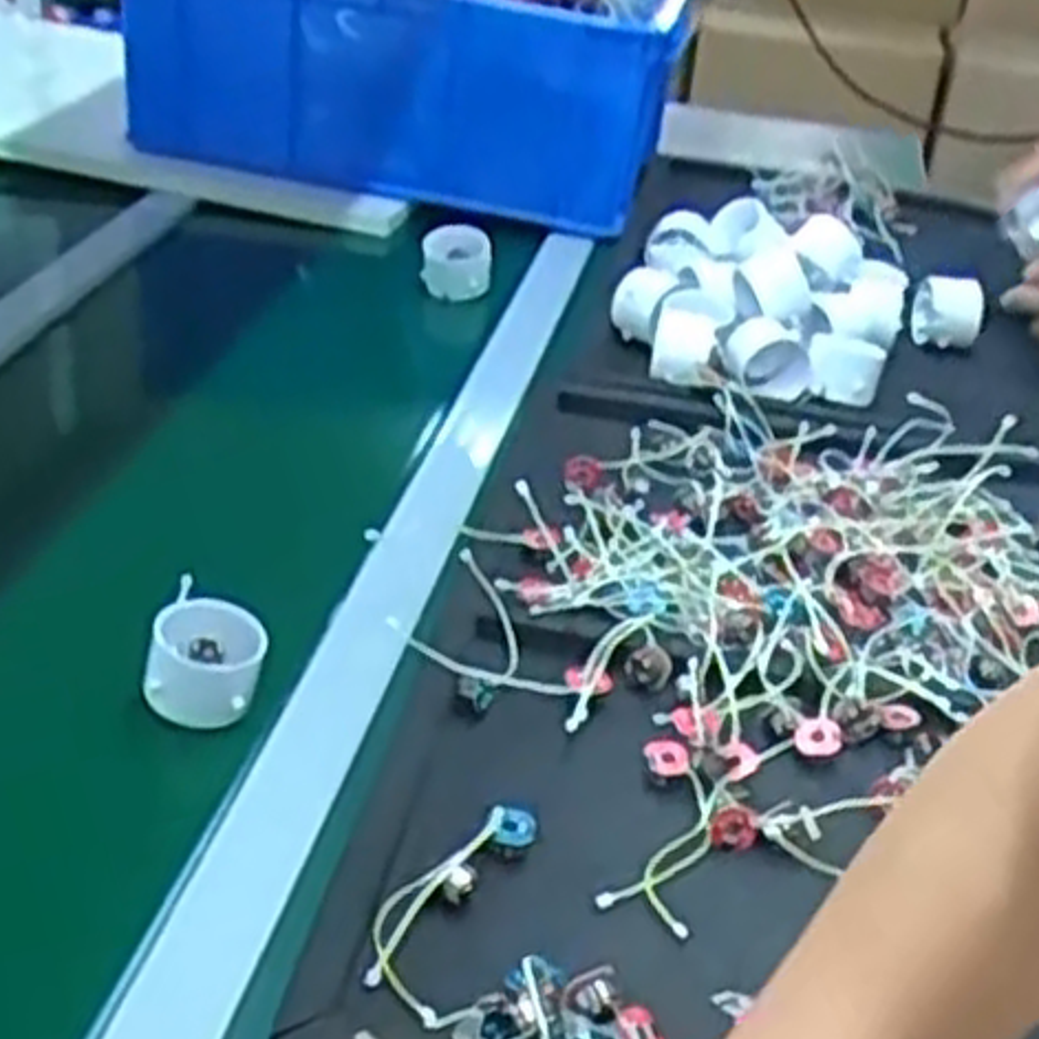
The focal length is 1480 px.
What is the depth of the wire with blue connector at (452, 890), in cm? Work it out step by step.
Edge pixels: (508, 804), (421, 1025)
Actual size ≈ 9.0 cm
Size in pixels = √((508 − 421)² + (1025 − 804)²) = 238 px
Depth = focal length × actual size ÷ size in pixels = 1480 × 9.0 ÷ 238 = 56.0 cm
